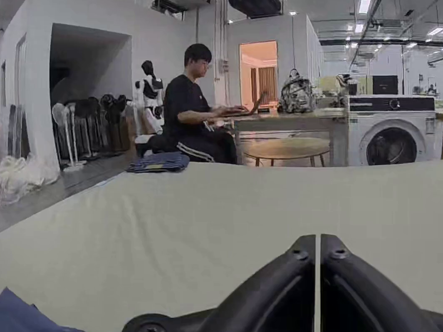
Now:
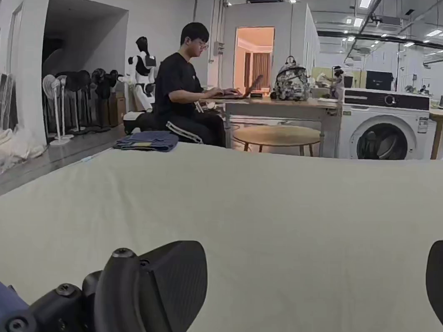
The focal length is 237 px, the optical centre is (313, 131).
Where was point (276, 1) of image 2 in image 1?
[276, 14]
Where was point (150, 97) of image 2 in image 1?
[159, 120]
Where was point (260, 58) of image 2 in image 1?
[265, 73]
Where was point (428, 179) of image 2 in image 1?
[434, 180]
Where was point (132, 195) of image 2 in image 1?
[147, 216]
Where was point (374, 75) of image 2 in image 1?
[380, 79]
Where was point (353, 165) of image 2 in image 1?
[360, 173]
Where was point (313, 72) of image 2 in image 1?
[319, 82]
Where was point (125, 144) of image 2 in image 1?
[138, 167]
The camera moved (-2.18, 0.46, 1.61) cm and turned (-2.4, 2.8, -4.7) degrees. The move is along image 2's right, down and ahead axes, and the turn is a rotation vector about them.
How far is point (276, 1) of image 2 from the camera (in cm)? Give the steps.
In image 1: (276, 14)
Lens distortion: too large to triangulate
Estimated depth ≈ 601.0 cm
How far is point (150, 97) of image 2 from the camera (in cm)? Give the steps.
In image 1: (159, 120)
Lens distortion: too large to triangulate
Estimated depth ≈ 319.3 cm
